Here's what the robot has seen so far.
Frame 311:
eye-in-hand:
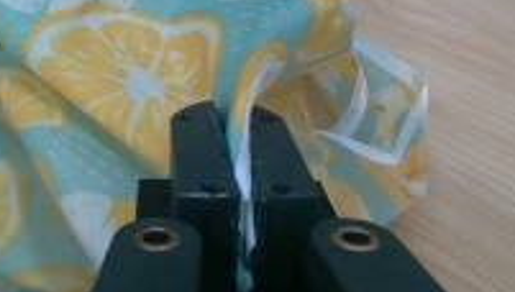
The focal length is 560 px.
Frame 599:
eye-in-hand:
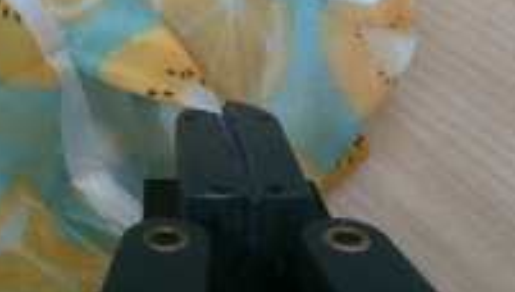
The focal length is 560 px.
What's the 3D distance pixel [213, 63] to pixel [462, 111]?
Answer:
That's roughly 70 mm.
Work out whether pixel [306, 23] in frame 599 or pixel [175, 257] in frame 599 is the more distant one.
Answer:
Pixel [306, 23] in frame 599 is deeper.
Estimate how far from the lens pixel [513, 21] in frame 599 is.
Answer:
About 177 mm from the camera.
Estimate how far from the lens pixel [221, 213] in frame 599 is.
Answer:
Close to 80 mm.
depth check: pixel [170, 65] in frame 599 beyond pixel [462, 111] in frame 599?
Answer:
No.
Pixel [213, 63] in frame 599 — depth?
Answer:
Somewhere near 142 mm.
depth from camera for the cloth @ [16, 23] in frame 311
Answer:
It's about 121 mm away.
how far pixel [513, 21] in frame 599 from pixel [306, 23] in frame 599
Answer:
~70 mm
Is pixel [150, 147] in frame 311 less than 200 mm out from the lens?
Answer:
Yes.
